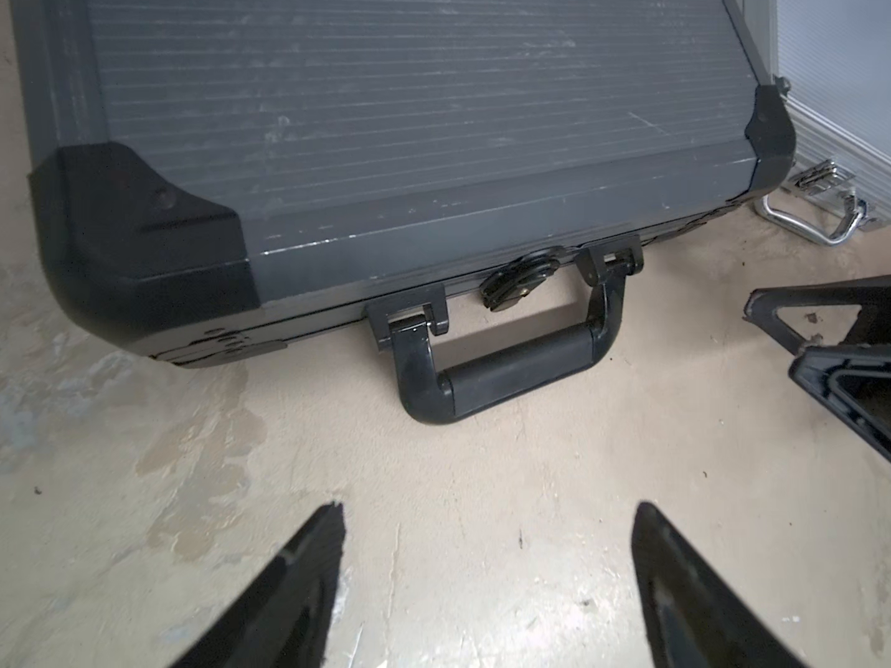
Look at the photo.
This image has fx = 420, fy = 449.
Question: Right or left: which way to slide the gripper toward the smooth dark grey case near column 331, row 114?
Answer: left

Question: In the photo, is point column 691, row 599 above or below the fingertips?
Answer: Below

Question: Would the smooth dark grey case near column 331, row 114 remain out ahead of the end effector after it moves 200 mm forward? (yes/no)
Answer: No

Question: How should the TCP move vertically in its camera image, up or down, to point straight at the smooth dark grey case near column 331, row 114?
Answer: up

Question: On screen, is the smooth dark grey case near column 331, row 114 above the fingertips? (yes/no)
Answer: Yes

